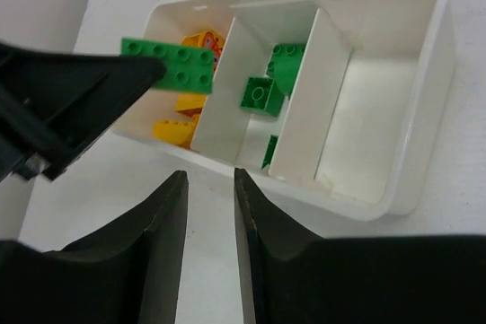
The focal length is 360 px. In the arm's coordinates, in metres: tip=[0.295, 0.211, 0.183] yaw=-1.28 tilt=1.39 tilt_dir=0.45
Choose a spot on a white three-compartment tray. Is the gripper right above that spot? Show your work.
White three-compartment tray: at (425, 92)
Spot straight below the gripper: (362, 230)
Offset right in the picture ≈ 0.074 m
Offset up in the picture ≈ 0.048 m
Picture right, in the arm's axes = (cos(yaw), sin(yaw)) = (cos(-1.28), sin(-1.28)) = (0.287, -0.958)
Picture up, in the arm's axes = (-sin(yaw), cos(yaw)) = (0.958, 0.287)
Move = offset right * picture right + offset up * picture up = 0.074 * (0.287, -0.958) + 0.048 * (0.958, 0.287) = (0.067, -0.057) m
Target = tip + move = (0.295, 0.211) + (0.067, -0.057) = (0.362, 0.154) m
Distance to move = sqrt(0.067^2 + (-0.057)^2) = 0.088 m
Lined up (within 0.02 m)? 0.088 >= 0.02, so no
